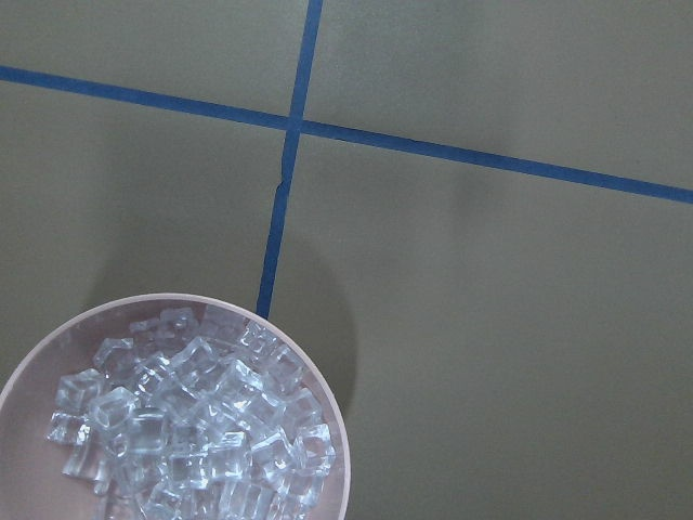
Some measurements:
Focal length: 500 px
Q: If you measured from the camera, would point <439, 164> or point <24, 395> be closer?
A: point <24, 395>
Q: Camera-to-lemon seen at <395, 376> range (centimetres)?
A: lemon not found
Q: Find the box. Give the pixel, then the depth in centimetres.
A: no box visible
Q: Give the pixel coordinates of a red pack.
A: not in this picture
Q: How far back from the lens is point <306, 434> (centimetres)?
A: 32.4
